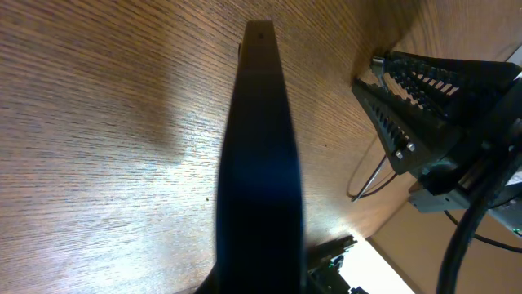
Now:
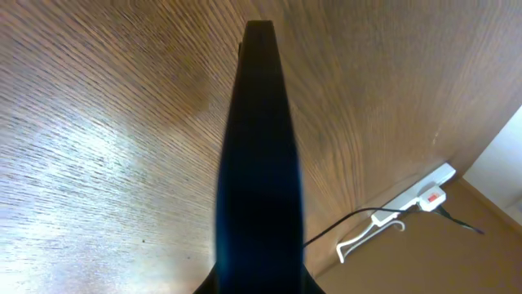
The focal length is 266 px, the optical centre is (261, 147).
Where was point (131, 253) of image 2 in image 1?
[201, 215]
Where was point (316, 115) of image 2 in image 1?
out of view
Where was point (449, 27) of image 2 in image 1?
out of view
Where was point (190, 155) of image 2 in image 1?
[213, 75]
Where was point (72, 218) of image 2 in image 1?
[116, 189]
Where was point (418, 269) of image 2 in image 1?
out of view
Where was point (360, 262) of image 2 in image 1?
hidden
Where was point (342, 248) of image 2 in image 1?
hidden
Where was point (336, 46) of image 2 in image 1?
out of view
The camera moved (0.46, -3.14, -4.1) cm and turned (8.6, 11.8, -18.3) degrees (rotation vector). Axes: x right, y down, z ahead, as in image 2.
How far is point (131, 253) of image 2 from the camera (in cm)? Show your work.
In image 1: (201, 215)
Lens distortion: small
Without the rotation = (201, 215) rotated by (-8.6, -11.8, 18.3) degrees = (108, 231)
Disparity in x = 108 - 131 = -23 px
Pixels from centre = 108 - 261 = -153 px
Depth = (focal length * move right - pixels from centre * move ahead) / disparity = (266 * 0.46 - (-153) * (-4.1)) / (-23) = (122.36 - 627.3) / (-23) = -504.94 / (-23) = 22.0 cm
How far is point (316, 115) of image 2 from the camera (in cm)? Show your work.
In image 1: out of view, so can't triangulate
Depth ~ 20.5 cm
